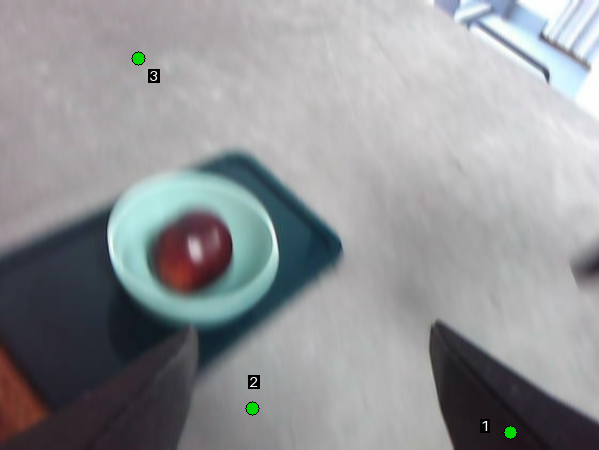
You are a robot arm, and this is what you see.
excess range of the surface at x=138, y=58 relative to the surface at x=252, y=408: 0.221 metres.
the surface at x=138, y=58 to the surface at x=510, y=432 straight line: 0.589 metres.
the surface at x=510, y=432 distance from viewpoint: 0.080 metres.
